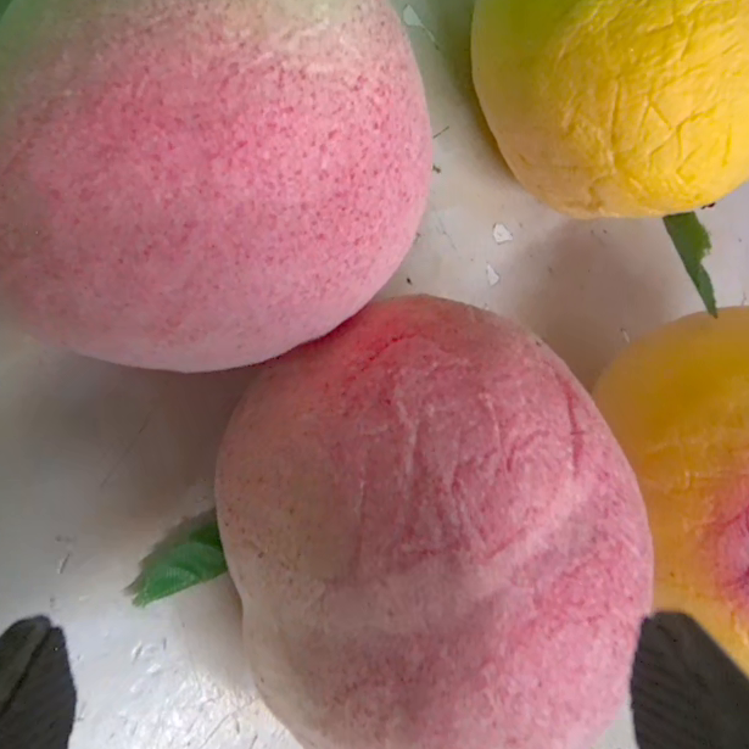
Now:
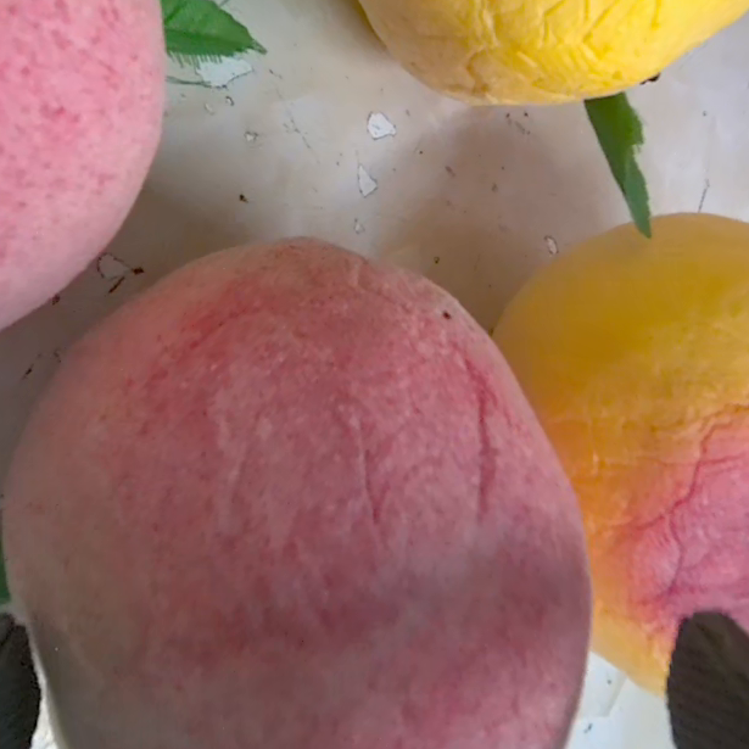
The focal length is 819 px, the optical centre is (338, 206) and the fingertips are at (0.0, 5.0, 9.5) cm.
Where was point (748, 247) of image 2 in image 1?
out of view
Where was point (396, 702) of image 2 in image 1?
[529, 593]
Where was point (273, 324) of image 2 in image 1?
[425, 344]
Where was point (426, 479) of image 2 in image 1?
[539, 444]
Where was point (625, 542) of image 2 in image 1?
[712, 536]
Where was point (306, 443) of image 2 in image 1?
[459, 419]
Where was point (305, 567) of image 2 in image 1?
[466, 497]
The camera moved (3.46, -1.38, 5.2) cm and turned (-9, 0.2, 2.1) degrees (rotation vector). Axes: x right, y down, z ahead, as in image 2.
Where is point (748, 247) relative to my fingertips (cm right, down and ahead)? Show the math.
Same point in image 1: out of view, so can't triangulate
Depth ≈ 13.6 cm
Right of the camera = (x − centre x) × depth ÷ focal length = (748 − 338) × 13.6 ÷ 819 = 6.8 cm
Down from the camera = (y − centre y) × depth ÷ focal length = (247 − 206) × 13.6 ÷ 819 = 0.7 cm
From the fingertips = (right, down, depth) − fingertips = (6.8, 0.7, 13.6) − (0.0, 5.0, 9.5) = (6.8, -4.3, 4.1) cm
Is that point where the fingertips would close? no
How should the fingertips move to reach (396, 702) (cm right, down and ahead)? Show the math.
Same point in image 1: (529, 593)
Lens distortion: small
Without the rotation = (529, 593) rotated by (9, -0.2, -2.1) degrees = (526, 439)
Disparity in y = 439 − 702 = -263 px
Pixels from centre = 439 − 206 = 233 px
Depth = (focal length × move down − pixels from centre × move ahead) ÷ disparity = (819 × (-1.38) − 233 × 5.2) ÷ (-263) = (-1130.22 − 1211.6) ÷ (-263) = -2341.82 ÷ (-263) = 8.9 cm
Right of the camera ≈ 0.6 cm
Down from the camera ≈ 5.1 cm
From the fingertips = (right, down, depth) − fingertips = (0.6, 5.1, 8.9) − (0.0, 5.0, 9.5) = (0.6, 0.1, -0.6) cm
Is that point where the fingertips would close? yes
